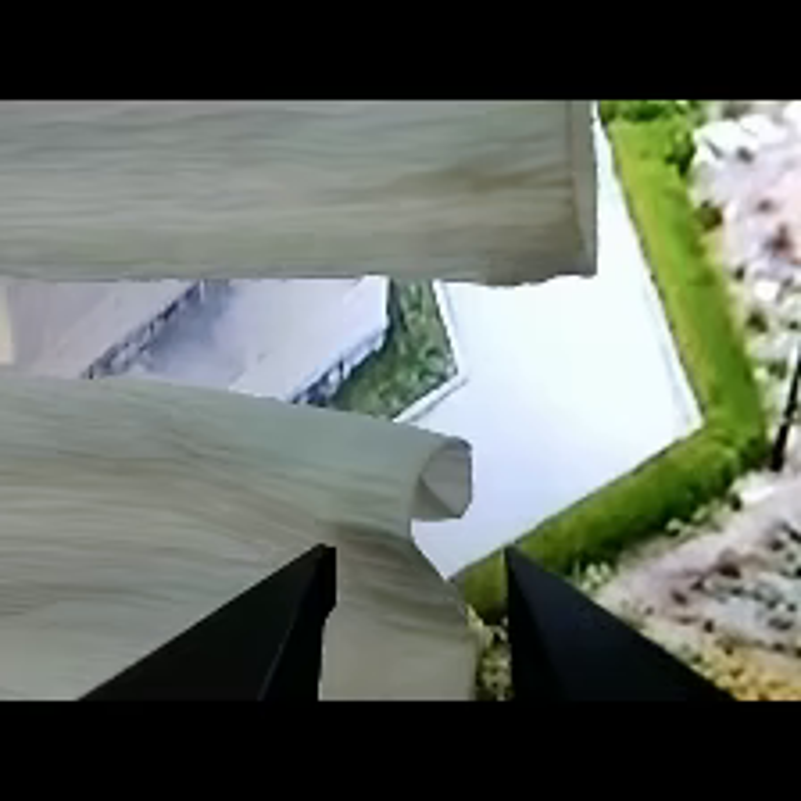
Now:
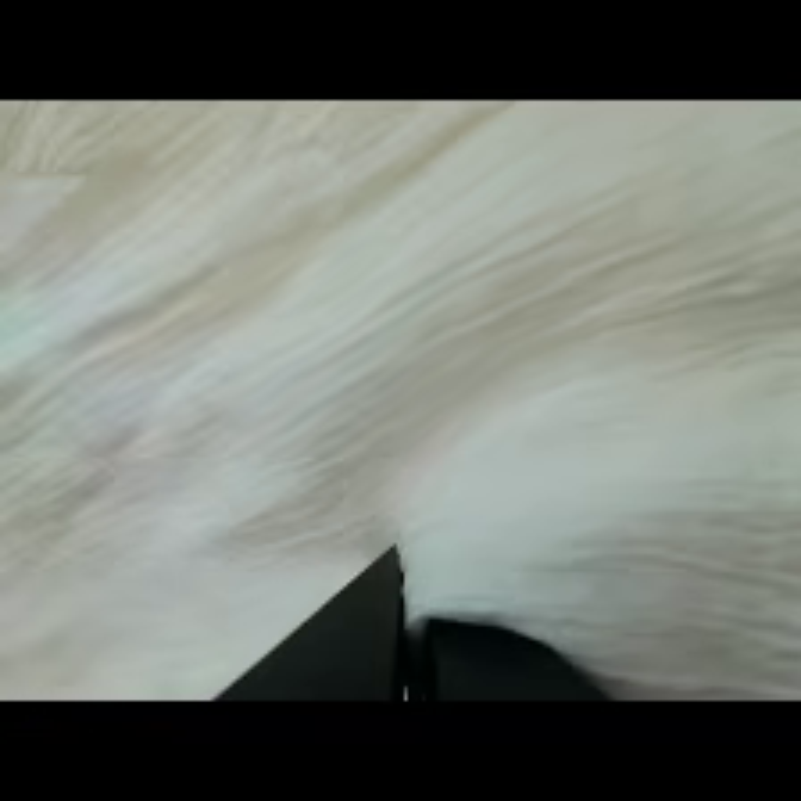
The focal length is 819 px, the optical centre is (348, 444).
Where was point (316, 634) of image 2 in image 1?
on the gripper
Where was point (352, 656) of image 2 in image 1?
on the gripper
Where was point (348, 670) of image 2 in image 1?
on the gripper
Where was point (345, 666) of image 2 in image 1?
on the gripper
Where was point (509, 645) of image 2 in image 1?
on the gripper
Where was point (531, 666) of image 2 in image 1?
on the gripper
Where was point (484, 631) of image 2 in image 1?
on the gripper
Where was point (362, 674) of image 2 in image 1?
on the gripper
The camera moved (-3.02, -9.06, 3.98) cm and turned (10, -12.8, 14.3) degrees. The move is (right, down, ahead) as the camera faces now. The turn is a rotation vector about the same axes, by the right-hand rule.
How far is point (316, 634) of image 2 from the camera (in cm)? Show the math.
In image 1: it moves with the camera, so can't triangulate
Depth by eye ≈ 12.2 cm
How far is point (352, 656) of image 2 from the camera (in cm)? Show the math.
In image 1: it moves with the camera, so can't triangulate
Depth by eye ≈ 11.5 cm
